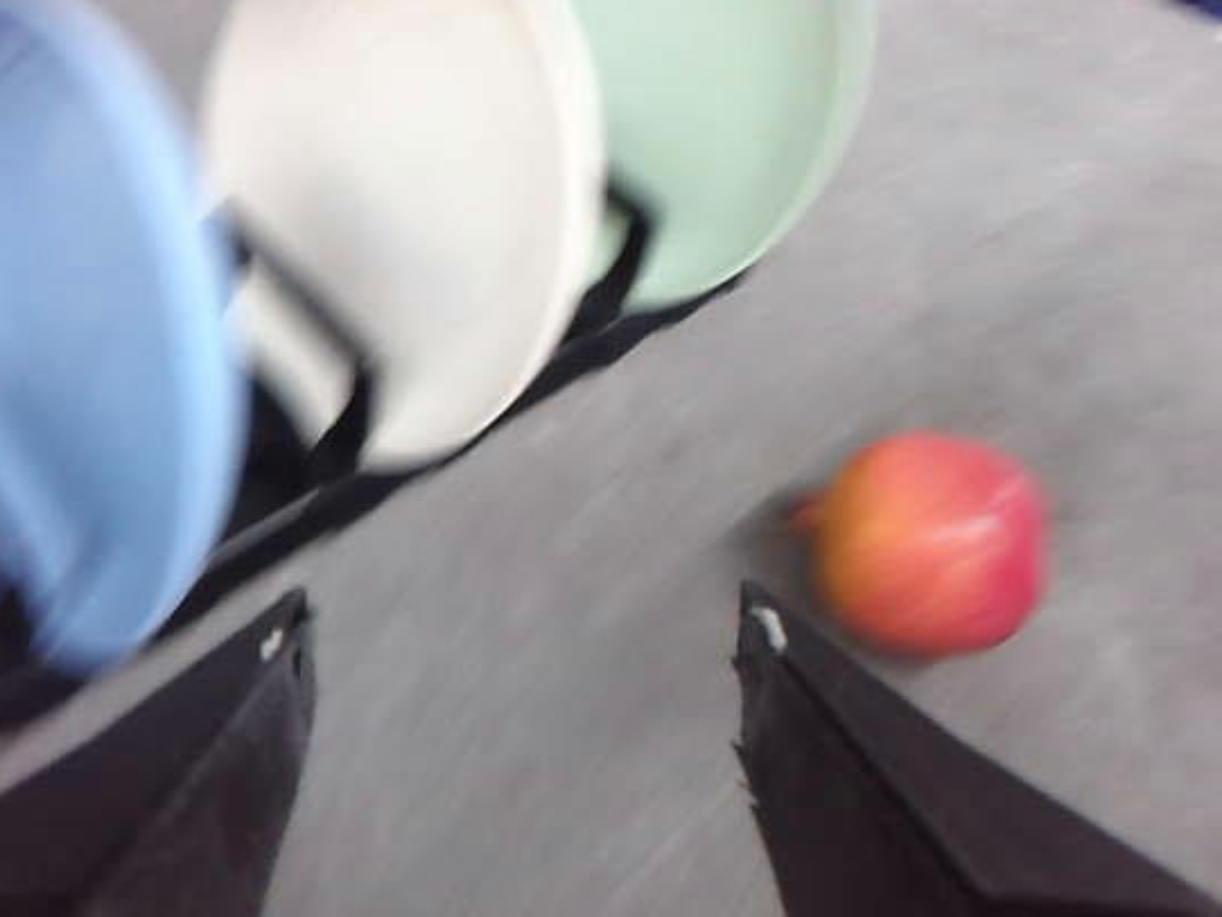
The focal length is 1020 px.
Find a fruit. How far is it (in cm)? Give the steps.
Pixel: (929, 540)
Edges: (901, 432), (958, 653)
Span in pixels = √((958 - 901)² + (653 - 432)²) = 228 px
True span ≈ 8.0 cm
Distance = focal length × true span / span in pixels = 1020 × 8.0 / 228 = 35.8 cm
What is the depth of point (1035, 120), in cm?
67.0
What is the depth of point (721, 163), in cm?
46.3
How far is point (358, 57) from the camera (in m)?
0.41
